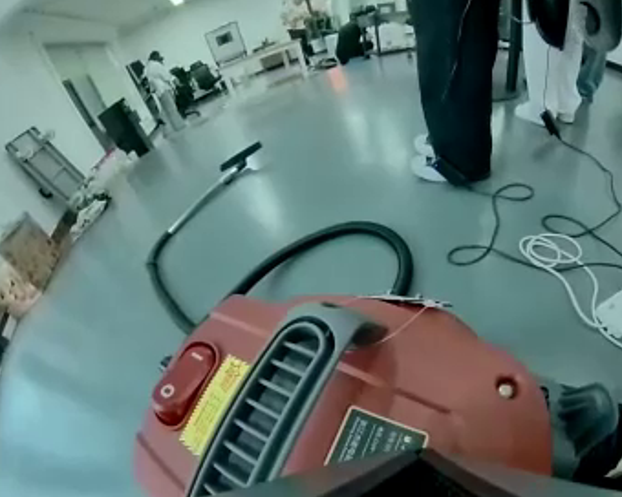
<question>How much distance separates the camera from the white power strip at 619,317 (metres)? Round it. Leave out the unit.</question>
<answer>0.36</answer>
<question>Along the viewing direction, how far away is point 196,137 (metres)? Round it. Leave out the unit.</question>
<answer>2.74</answer>
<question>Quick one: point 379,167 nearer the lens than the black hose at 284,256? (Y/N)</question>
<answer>N</answer>
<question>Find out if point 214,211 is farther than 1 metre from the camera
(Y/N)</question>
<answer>Y</answer>
